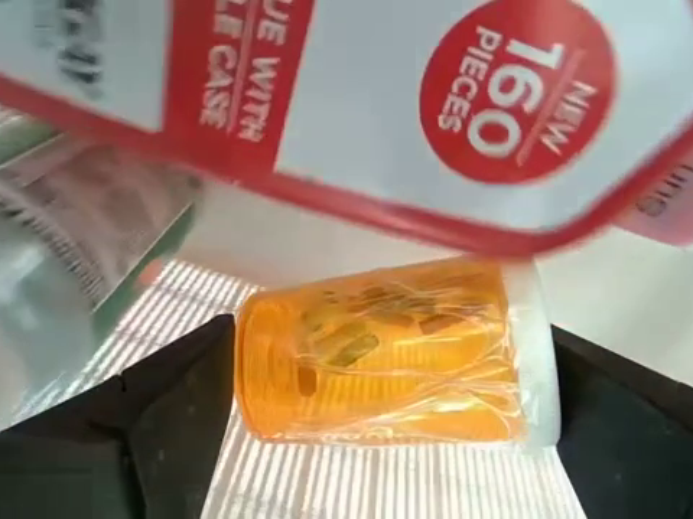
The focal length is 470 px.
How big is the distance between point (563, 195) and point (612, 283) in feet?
0.407

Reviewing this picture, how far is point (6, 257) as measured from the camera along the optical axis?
4.05 inches

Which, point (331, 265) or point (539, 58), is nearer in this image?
point (539, 58)

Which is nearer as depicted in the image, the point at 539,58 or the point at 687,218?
the point at 539,58

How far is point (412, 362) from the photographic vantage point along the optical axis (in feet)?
0.285

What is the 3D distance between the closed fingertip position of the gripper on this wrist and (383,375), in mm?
21

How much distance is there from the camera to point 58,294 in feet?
0.358

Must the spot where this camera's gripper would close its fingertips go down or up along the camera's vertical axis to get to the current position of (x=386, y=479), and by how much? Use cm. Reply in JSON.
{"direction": "down", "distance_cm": 5.7}

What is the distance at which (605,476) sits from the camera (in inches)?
3.15

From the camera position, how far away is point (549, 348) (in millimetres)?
81

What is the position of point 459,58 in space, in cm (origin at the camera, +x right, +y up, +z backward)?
(1.7, 3.0, -7.0)

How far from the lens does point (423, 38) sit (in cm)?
6.9

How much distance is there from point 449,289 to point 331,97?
0.135 ft

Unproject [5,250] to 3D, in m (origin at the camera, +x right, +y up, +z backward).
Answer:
(-0.076, 0.002, -0.104)

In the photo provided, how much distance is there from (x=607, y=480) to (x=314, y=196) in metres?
0.072

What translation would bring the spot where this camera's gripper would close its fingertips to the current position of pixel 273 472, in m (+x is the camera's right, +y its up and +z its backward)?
(-0.035, -0.050, -0.044)

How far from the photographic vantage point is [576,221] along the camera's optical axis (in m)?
0.082

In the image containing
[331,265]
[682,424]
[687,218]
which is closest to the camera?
[682,424]

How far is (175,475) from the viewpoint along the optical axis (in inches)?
2.97

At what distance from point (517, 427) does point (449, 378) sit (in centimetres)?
1.4

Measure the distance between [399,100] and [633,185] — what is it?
1.66 inches

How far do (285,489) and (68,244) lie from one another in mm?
98

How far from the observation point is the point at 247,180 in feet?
0.278

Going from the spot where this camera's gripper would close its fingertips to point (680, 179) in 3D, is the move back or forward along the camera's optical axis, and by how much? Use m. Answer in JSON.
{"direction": "forward", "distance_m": 0.028}

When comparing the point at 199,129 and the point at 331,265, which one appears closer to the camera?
the point at 199,129

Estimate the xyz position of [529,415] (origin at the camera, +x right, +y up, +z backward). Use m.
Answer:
(0.032, -0.027, -0.080)

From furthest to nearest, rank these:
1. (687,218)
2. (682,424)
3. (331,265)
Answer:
(331,265)
(687,218)
(682,424)
